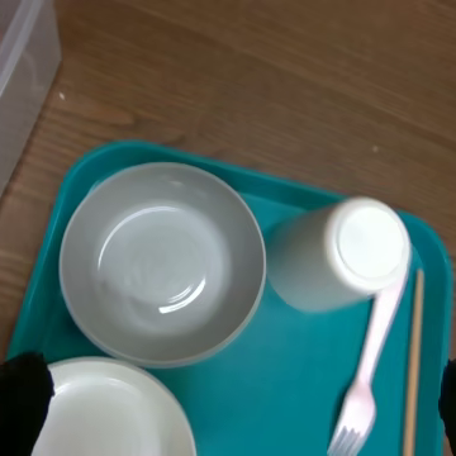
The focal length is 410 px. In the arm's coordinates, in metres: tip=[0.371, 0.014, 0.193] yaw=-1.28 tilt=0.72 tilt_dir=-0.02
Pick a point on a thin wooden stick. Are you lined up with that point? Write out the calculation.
Thin wooden stick: pixel (418, 278)
Where the gripper would land if lowered vertically: (170, 340)
Gap right in the image ≈ 0.198 m
Gap up in the image ≈ 0.048 m
Image right, in the arm's axes = (cos(yaw), sin(yaw)) = (cos(-1.28), sin(-1.28)) = (0.287, -0.958)
Image up, in the arm's axes = (-sin(yaw), cos(yaw)) = (0.958, 0.287)
Move = gap right × image right + gap up × image up = 0.198 × (0.287, -0.958) + 0.048 × (0.958, 0.287) = (0.103, -0.176) m
Goal = tip + move = (0.371, 0.014) + (0.103, -0.176) = (0.474, -0.162) m
Length of the move = √(0.103² + (-0.176)²) = 0.204 m
Lined up (within 0.02 m)? 0.204 ≥ 0.02, so no
